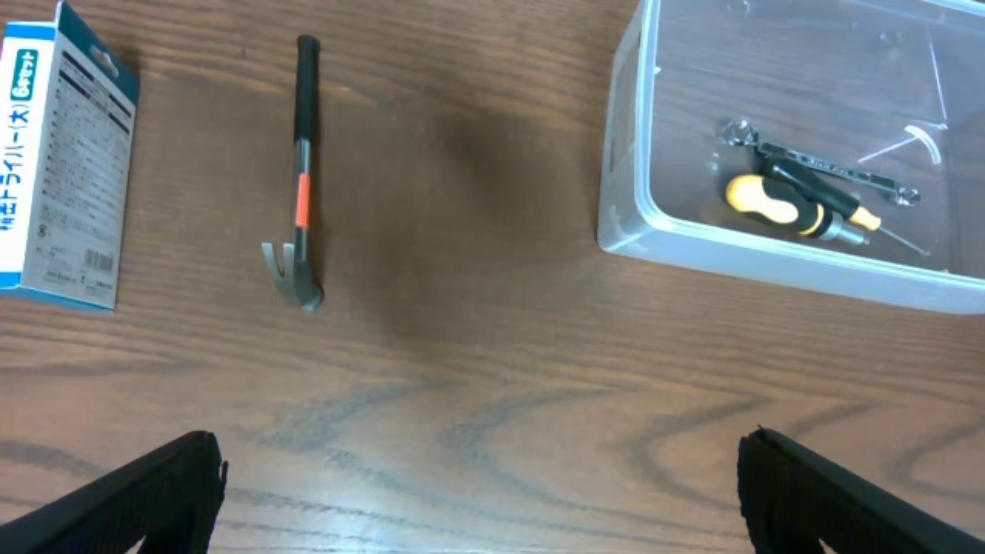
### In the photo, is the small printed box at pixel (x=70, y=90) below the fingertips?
no

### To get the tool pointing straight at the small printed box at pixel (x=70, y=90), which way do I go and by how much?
left 21.8 centimeters / up 4.7 centimeters

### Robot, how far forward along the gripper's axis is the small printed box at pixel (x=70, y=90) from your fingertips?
19.8 centimeters

